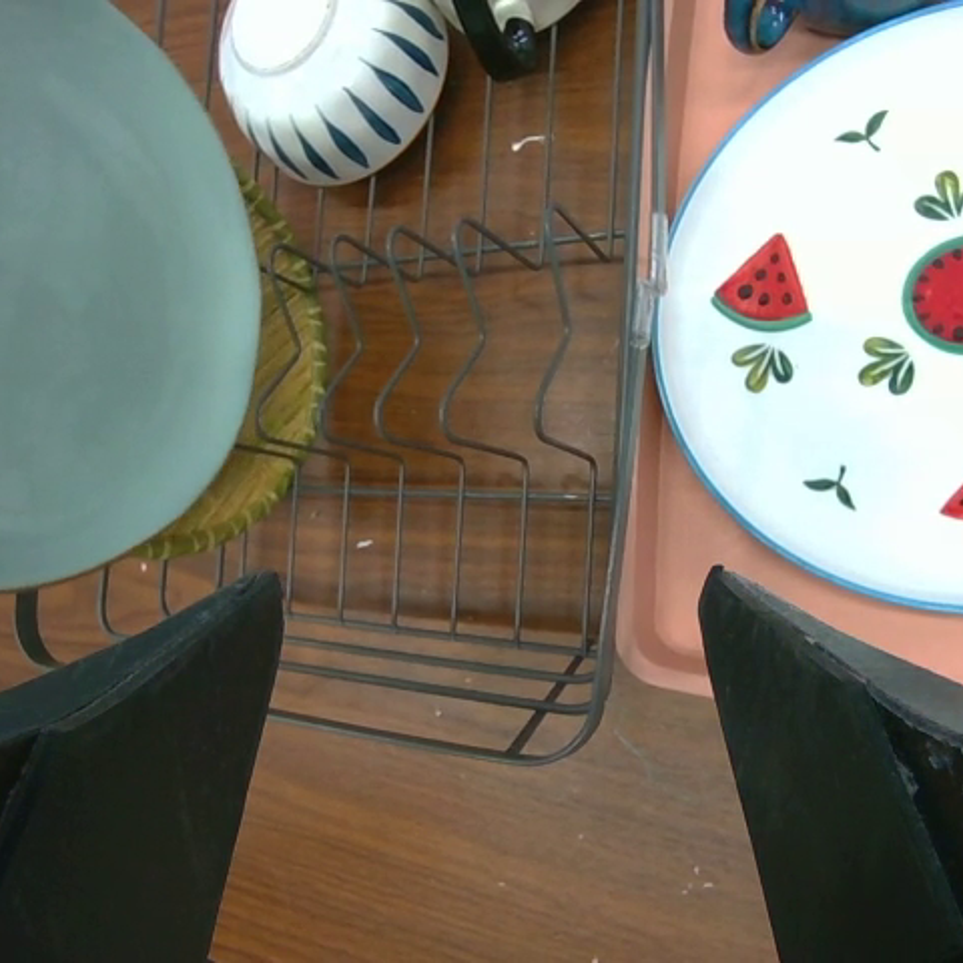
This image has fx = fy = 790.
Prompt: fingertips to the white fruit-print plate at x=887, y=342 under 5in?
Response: No

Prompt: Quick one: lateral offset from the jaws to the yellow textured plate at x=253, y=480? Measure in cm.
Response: 11cm to the left

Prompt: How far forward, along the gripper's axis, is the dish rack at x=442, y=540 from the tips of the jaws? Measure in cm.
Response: 14cm

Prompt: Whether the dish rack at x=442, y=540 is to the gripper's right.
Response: No

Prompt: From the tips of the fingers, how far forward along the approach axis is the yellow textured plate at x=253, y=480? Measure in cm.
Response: 16cm

